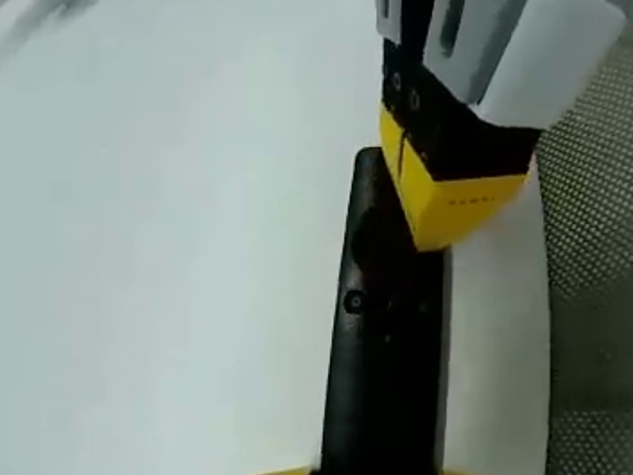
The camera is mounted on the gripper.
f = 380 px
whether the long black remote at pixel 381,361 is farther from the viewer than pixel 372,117 no
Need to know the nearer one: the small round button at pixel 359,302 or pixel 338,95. the small round button at pixel 359,302
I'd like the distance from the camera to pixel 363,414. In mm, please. around 115mm
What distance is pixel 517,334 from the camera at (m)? around 0.128m
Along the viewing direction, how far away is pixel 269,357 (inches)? around 5.5in
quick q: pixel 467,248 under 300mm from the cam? yes
